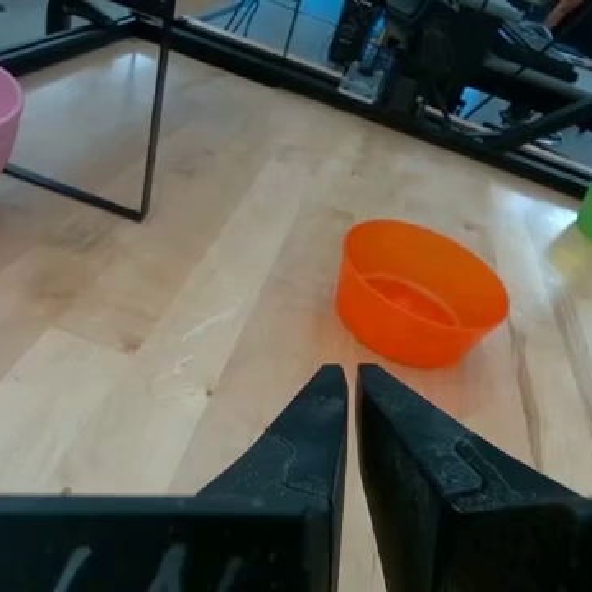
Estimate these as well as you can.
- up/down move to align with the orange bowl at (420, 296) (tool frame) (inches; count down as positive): +3
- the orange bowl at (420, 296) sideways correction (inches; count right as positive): +3
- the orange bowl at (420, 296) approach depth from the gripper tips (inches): 11
